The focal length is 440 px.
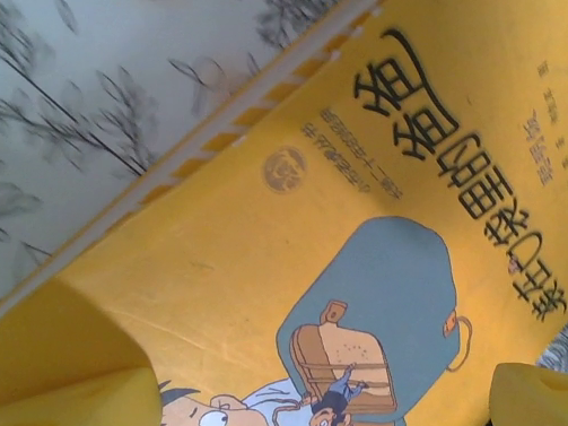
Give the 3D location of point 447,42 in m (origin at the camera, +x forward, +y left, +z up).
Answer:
(0.097, -0.037, 0.038)

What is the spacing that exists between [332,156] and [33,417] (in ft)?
0.237

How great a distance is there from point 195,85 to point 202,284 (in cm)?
4.3

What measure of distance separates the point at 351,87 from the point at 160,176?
0.143 feet

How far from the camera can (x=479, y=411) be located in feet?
0.476

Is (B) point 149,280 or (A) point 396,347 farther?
(A) point 396,347

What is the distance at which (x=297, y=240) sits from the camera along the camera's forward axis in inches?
3.86

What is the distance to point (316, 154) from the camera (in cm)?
9.4

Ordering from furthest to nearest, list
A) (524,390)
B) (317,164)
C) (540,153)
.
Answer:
(540,153), (317,164), (524,390)

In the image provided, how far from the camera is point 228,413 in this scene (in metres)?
0.103

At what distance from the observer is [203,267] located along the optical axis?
91 mm

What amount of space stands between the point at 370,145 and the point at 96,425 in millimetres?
75

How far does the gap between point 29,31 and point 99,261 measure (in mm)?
44

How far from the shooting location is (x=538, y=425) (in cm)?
7.0

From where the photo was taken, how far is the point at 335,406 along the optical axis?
0.378 ft

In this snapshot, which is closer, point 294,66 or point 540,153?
point 294,66

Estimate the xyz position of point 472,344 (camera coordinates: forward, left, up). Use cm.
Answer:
(13.3, -5.9, -4.1)

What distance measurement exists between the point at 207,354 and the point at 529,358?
0.121 m

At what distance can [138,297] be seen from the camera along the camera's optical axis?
87 mm

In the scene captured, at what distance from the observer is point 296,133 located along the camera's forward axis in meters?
0.091

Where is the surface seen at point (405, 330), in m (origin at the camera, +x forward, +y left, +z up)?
(0.119, -0.034, -0.033)

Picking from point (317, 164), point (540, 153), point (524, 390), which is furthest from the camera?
point (540, 153)
